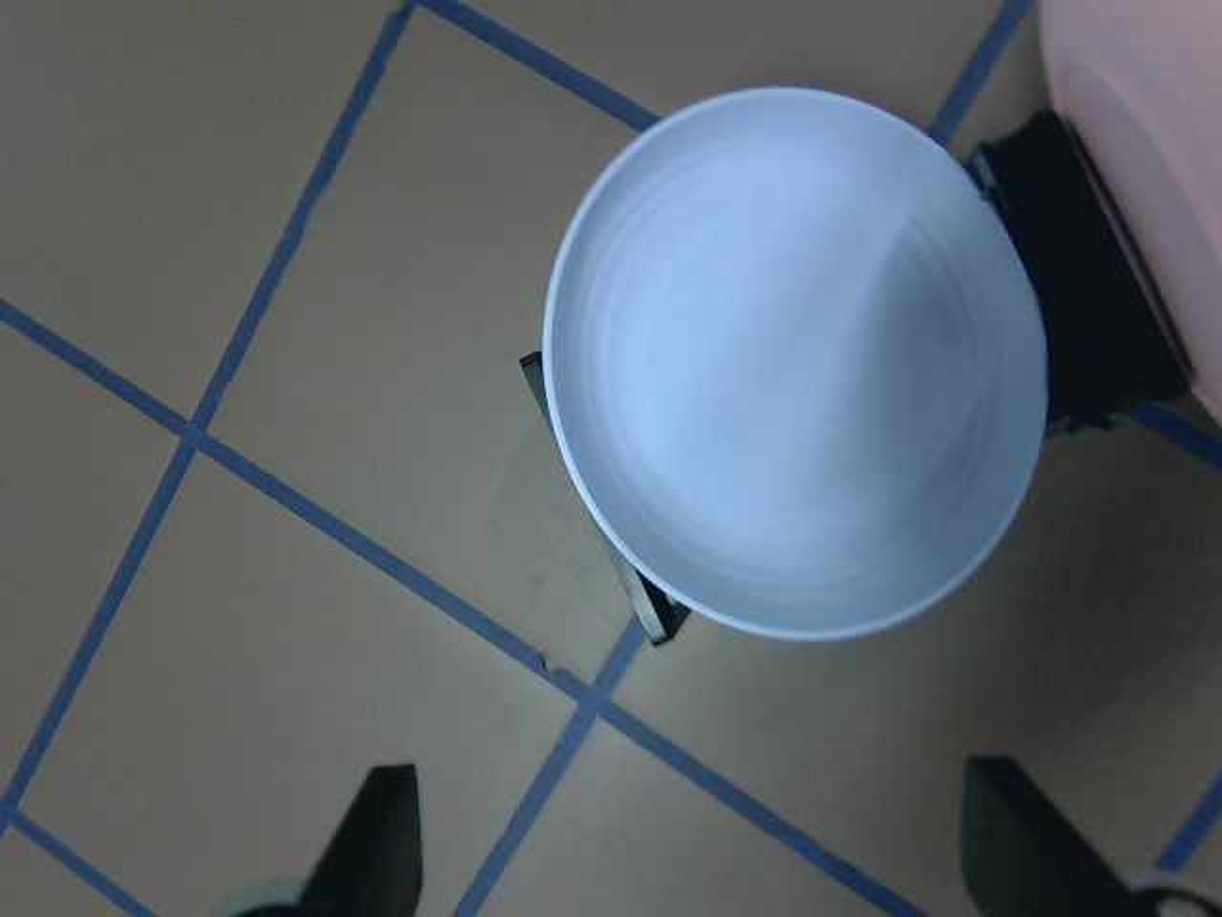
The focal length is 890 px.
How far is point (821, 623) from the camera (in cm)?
34.1
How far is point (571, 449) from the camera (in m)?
0.343
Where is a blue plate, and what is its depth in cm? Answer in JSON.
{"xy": [793, 363], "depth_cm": 36.4}
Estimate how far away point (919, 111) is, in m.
0.370
